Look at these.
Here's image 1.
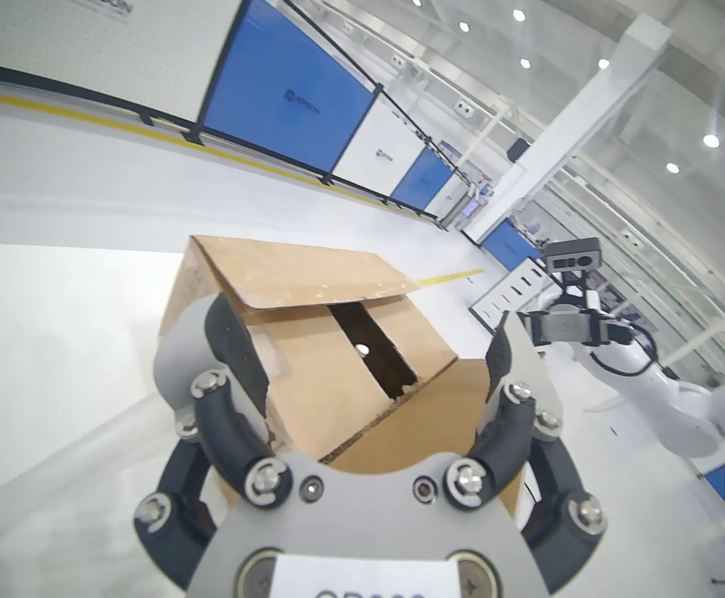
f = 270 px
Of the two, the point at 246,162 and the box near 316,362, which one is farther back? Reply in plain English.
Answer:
My answer is the point at 246,162.
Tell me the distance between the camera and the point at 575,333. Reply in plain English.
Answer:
Estimated at 350 mm.
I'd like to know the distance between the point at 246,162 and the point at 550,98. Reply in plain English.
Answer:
Looks like 5797 mm.
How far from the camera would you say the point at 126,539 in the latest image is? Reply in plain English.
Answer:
202 mm.
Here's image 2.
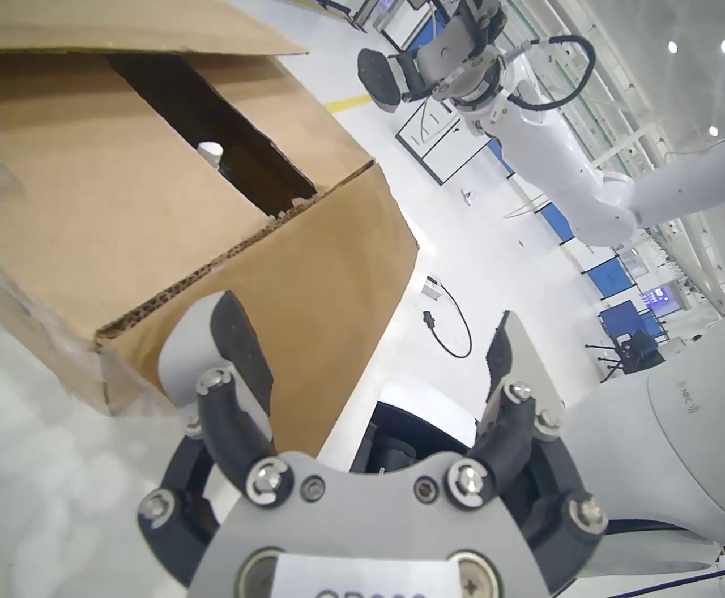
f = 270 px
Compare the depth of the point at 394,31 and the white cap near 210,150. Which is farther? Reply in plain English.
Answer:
The point at 394,31, I'd say.
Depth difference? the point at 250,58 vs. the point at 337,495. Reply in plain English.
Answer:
191 mm.
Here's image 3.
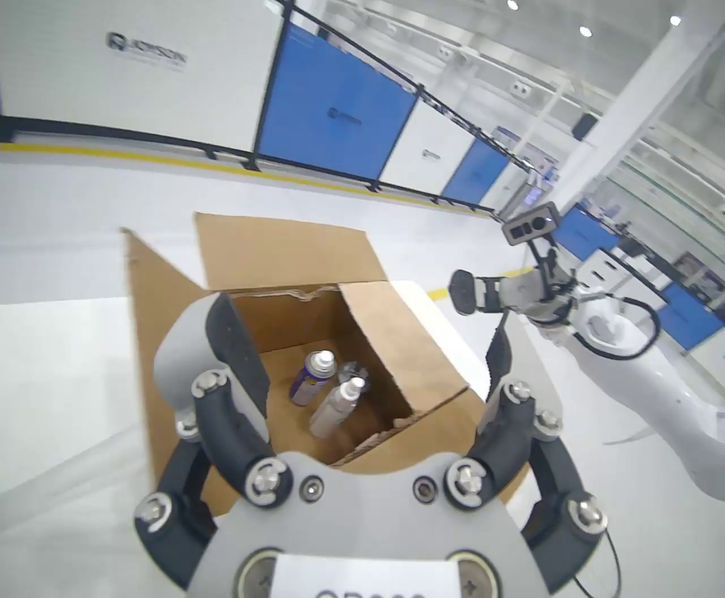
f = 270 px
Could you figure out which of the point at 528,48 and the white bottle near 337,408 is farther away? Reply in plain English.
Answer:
I think the point at 528,48.
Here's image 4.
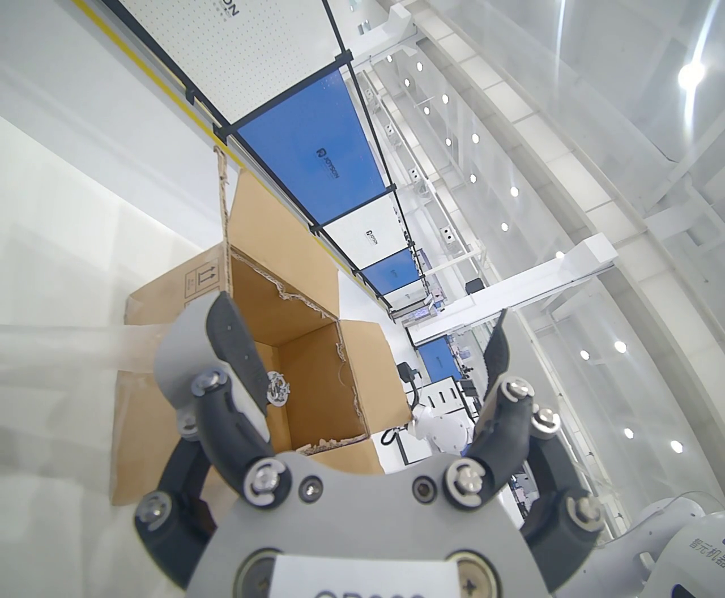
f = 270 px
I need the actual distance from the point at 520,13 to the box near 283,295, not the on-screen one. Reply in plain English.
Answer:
My estimate is 7284 mm.
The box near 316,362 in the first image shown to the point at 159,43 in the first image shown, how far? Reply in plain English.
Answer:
Straight line: 2268 mm.
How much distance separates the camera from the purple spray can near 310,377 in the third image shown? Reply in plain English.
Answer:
Looks like 387 mm.
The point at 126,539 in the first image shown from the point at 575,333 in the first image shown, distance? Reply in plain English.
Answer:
Straight line: 522 mm.
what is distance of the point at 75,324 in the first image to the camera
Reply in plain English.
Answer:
Approximately 281 mm.
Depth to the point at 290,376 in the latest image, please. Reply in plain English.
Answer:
Somewhere near 546 mm.
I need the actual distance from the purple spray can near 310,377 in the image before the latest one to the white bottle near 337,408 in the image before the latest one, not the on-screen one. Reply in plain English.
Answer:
Best guess: 58 mm.
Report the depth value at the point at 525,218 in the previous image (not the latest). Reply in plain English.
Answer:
Maybe 355 mm.
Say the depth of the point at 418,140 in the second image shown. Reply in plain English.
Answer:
I'd estimate 2797 mm.
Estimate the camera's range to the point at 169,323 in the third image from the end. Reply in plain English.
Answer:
I'd say 110 mm.
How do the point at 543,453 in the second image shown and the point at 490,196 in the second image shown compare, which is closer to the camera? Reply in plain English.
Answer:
The nearer one is the point at 543,453 in the second image shown.
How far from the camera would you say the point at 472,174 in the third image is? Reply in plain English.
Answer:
I'd say 3751 mm.
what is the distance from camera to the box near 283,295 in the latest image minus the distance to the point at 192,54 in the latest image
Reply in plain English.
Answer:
My estimate is -1137 mm.
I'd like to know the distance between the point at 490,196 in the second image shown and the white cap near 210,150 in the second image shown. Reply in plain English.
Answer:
Roughly 4302 mm.
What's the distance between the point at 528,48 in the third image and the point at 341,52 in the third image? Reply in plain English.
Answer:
They're about 4809 mm apart.
